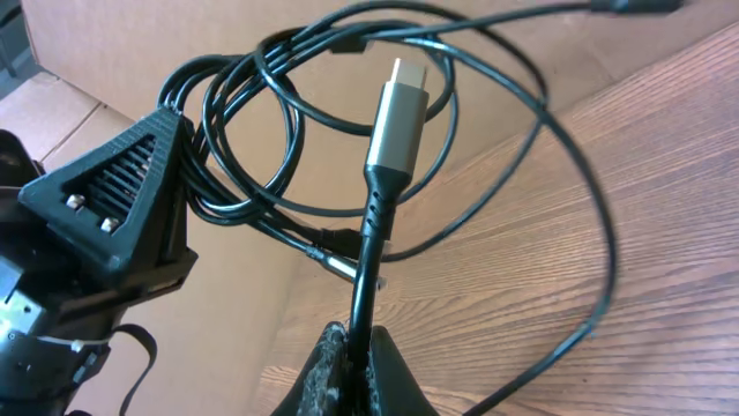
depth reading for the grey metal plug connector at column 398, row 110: 96mm.
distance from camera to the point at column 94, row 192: 188mm.
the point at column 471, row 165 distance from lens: 634mm.
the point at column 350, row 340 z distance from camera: 84mm.
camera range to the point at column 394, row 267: 680mm.
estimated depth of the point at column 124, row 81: 776mm.
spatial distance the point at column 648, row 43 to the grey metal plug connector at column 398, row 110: 471mm.
